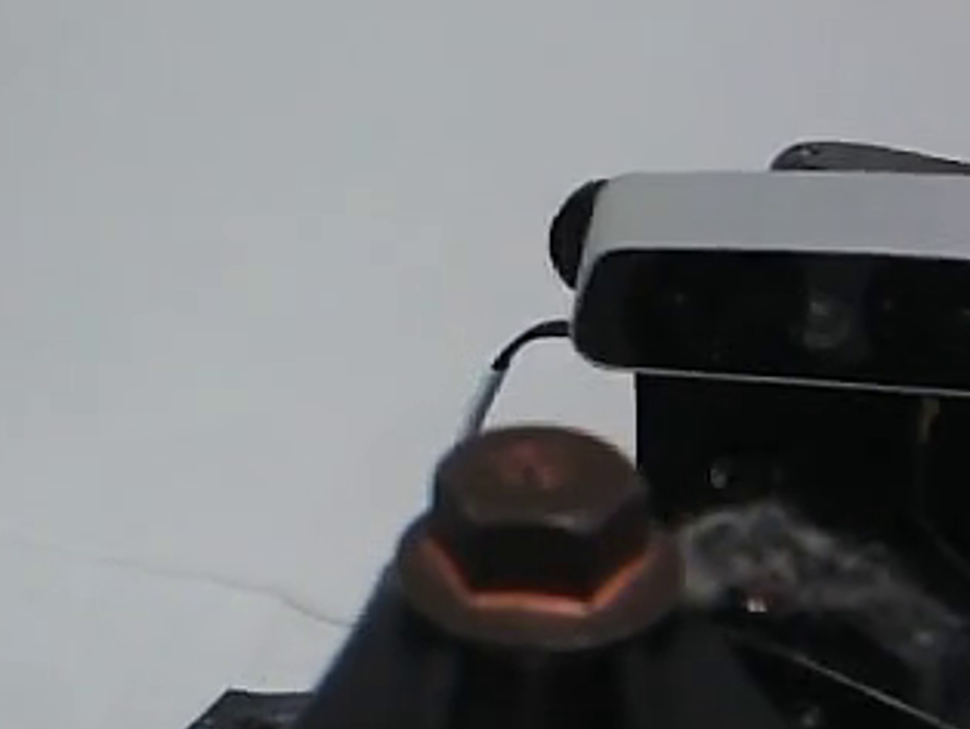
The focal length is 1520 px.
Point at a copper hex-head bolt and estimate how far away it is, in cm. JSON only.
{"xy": [539, 548], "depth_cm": 9.8}
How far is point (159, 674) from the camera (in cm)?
69.3
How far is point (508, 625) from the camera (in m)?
0.096
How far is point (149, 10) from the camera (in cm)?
61.3
